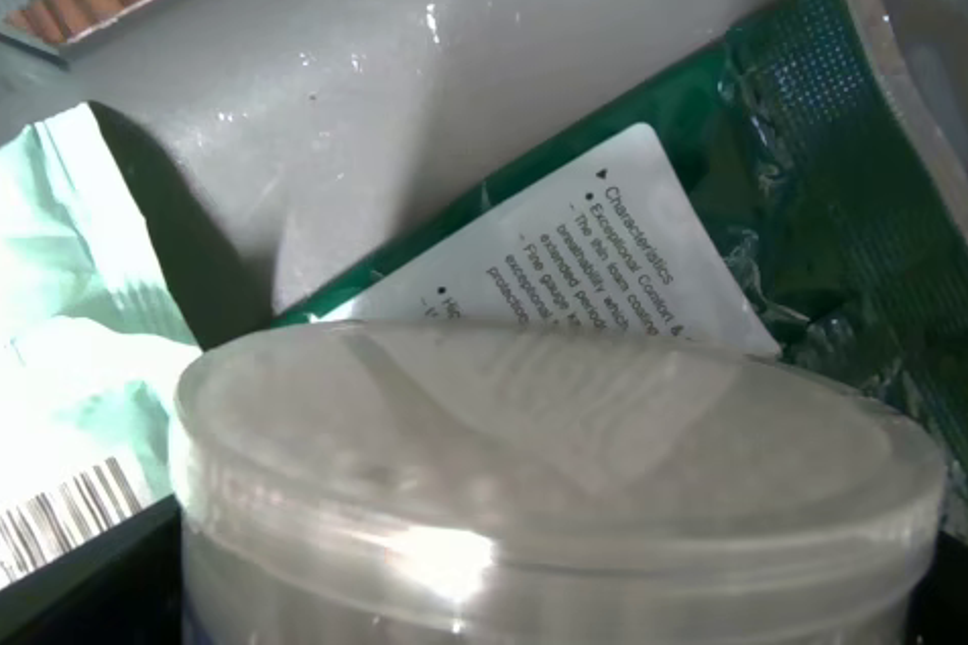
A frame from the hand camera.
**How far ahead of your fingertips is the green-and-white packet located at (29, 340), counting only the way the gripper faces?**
1.3 centimetres

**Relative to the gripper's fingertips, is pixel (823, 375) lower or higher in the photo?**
higher

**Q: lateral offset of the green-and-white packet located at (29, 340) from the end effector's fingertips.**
7.2 centimetres to the left

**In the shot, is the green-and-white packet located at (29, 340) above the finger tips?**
yes

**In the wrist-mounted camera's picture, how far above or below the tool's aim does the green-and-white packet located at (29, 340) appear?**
2.1 centimetres up

